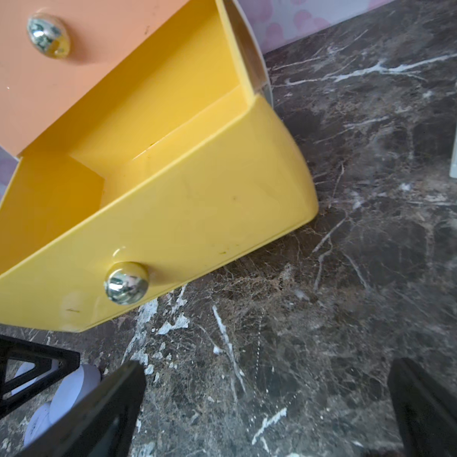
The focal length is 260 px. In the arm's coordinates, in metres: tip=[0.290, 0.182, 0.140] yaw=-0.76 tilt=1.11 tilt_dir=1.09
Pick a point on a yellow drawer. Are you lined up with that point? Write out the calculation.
Yellow drawer: at (165, 178)
Where the gripper would land if lowered vertically: (345, 391)
Offset right in the image ≈ -0.022 m
Offset up in the image ≈ 0.064 m
Image right, in the arm's axes = (cos(yaw), sin(yaw)) = (cos(-0.76), sin(-0.76)) = (0.725, -0.689)
Image up, in the arm's axes = (-sin(yaw), cos(yaw)) = (0.689, 0.725)
Move = offset right × image right + offset up × image up = -0.022 × (0.725, -0.689) + 0.064 × (0.689, 0.725) = (0.028, 0.062) m
Target = tip + move = (0.290, 0.182) + (0.028, 0.062) = (0.318, 0.244) m
Distance to move = √(0.028² + 0.062²) = 0.068 m
Lined up (within 0.02 m)? 0.068 ≥ 0.02, so no
